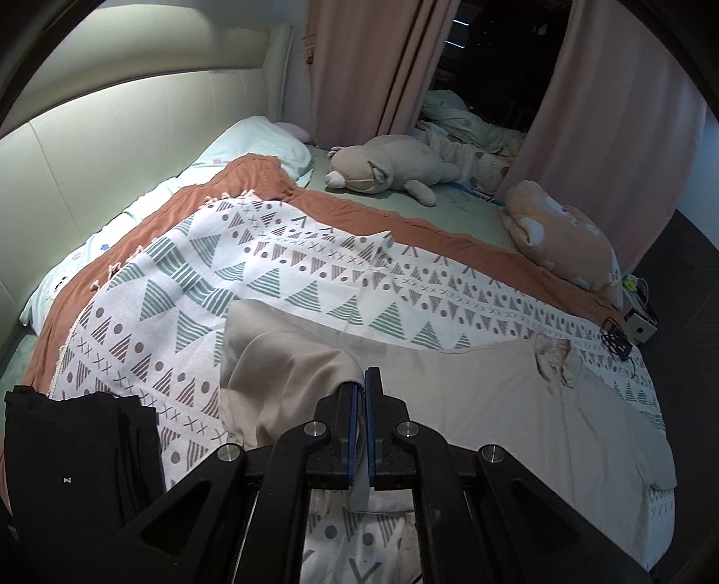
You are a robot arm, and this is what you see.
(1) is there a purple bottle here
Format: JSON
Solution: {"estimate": false}
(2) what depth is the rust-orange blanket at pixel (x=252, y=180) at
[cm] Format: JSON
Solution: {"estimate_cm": 64.8}
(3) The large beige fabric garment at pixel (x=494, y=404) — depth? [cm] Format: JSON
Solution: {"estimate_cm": 39.7}
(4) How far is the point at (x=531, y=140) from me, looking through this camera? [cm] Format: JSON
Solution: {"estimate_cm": 94.4}
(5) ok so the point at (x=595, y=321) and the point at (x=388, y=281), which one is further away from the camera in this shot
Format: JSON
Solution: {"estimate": "point at (x=595, y=321)"}
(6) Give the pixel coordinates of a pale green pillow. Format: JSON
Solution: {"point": [256, 139]}
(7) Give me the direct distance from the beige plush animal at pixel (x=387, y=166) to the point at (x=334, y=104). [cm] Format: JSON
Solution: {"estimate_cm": 56.2}
